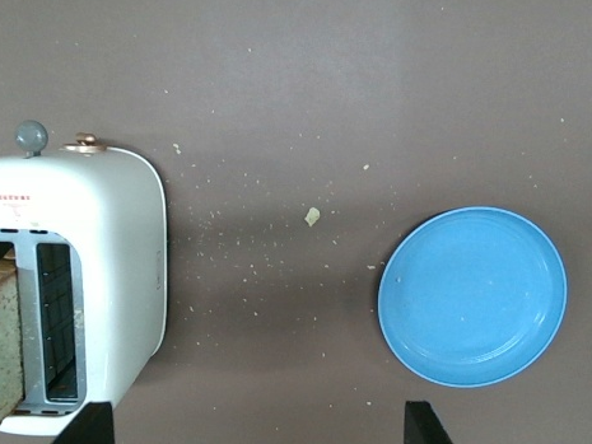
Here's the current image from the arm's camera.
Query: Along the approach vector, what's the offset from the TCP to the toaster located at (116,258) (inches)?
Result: 9 inches along the approach axis.
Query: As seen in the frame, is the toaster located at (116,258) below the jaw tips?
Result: No.
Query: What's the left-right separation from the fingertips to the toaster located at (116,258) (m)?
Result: Something like 0.13 meters left.
